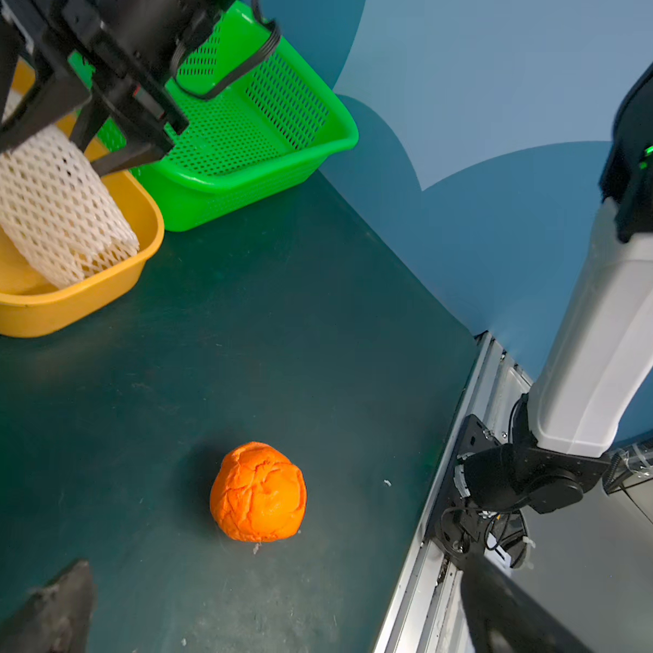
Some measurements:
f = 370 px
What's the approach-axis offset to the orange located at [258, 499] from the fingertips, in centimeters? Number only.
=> 11.7
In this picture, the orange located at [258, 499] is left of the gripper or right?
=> left
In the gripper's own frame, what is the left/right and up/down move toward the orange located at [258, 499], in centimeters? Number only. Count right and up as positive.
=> (-1.5, -11.2)
